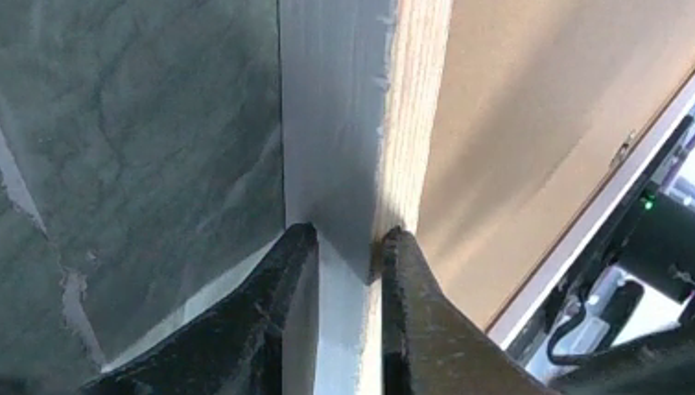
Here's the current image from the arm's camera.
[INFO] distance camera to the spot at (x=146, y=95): 10.2 cm
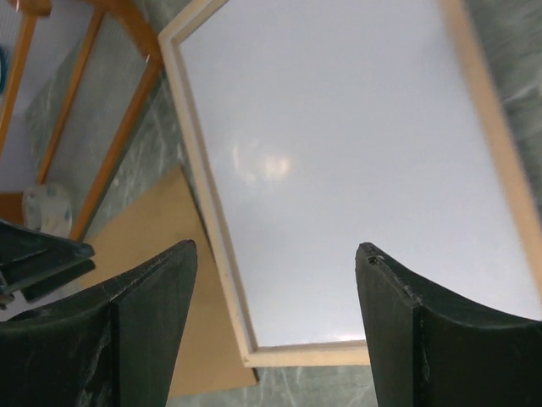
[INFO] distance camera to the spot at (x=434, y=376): 6.8 cm
